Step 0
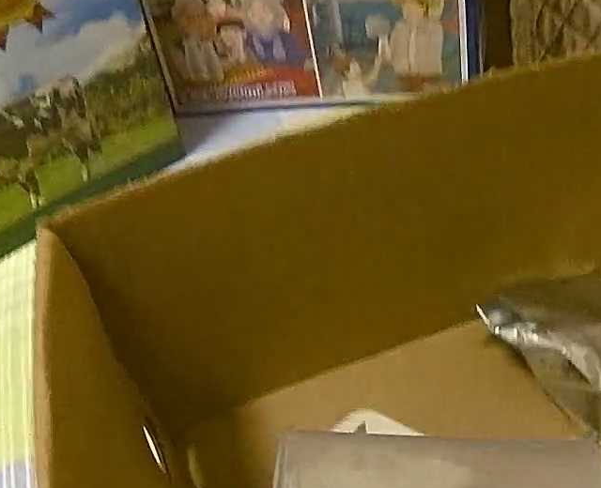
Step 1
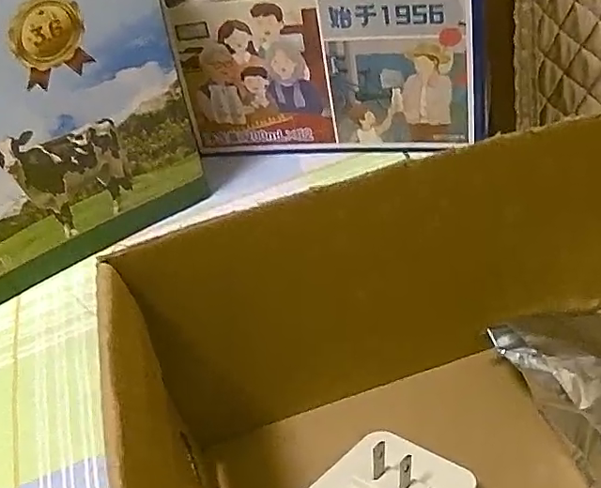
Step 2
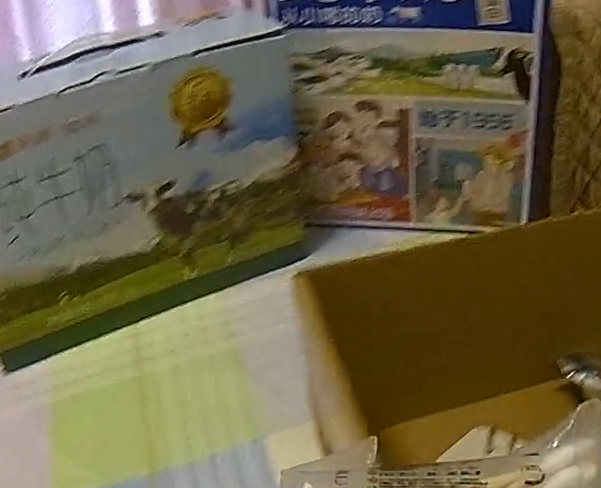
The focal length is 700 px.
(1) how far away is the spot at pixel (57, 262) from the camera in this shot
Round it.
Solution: about 49 cm
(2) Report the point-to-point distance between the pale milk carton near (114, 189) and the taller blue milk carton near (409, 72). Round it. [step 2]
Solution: about 24 cm
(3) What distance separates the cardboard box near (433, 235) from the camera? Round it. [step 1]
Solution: about 29 cm
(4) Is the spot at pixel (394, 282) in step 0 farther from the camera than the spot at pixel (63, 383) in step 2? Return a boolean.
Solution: false
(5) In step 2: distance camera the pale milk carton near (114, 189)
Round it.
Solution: about 49 cm
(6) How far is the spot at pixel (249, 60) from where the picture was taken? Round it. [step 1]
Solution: about 48 cm
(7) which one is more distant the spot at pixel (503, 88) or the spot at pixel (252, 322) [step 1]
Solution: the spot at pixel (503, 88)
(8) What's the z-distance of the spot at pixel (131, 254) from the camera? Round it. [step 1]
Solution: about 26 cm
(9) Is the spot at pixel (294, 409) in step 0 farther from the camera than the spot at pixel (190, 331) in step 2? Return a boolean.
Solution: false
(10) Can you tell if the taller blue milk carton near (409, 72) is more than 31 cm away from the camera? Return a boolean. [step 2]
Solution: true
